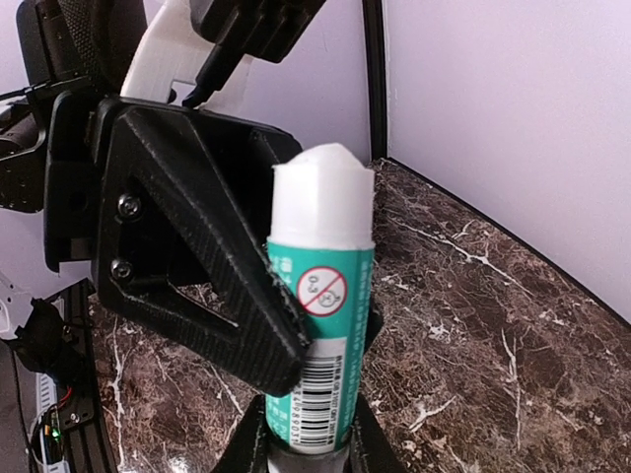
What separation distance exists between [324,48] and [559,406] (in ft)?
2.32

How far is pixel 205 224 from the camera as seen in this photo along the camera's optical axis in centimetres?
7.0

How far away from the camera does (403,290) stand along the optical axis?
478 millimetres

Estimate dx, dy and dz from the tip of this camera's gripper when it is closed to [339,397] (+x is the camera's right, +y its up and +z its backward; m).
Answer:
(0.007, 0.016, 0.023)

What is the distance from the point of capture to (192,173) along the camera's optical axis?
0.08 metres

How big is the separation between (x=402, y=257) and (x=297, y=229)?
0.49m

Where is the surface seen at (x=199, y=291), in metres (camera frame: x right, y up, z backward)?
(-0.172, -0.087, -0.523)

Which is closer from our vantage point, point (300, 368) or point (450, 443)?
point (300, 368)

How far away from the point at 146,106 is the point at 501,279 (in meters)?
0.52

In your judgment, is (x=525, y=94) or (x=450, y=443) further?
(x=525, y=94)

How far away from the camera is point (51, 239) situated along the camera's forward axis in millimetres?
94

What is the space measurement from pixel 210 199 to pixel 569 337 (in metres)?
0.51

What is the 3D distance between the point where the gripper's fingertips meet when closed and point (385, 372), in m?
0.33

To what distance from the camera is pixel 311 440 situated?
0.225 ft

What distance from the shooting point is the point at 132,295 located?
3.54 inches

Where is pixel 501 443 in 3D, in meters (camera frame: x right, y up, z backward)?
(0.222, -0.236, -0.291)

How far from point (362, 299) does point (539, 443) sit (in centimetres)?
40.2

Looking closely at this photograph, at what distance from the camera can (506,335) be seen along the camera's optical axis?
1.288ft

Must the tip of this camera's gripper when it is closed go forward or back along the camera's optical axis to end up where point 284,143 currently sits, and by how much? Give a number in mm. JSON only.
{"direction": "forward", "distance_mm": 30}

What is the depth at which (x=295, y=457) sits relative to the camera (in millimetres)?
62

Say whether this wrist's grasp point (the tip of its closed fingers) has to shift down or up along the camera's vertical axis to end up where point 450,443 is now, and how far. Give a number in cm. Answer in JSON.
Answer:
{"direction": "down", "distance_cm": 18.0}

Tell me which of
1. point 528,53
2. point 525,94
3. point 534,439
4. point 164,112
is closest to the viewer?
point 164,112

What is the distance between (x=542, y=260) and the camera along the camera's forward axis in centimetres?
47.5

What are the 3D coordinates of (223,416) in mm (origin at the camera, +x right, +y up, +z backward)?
(-102, -220, -368)

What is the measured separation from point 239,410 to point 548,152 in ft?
1.87

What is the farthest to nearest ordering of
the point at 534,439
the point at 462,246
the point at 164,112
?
the point at 462,246
the point at 534,439
the point at 164,112

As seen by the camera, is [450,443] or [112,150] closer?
[112,150]
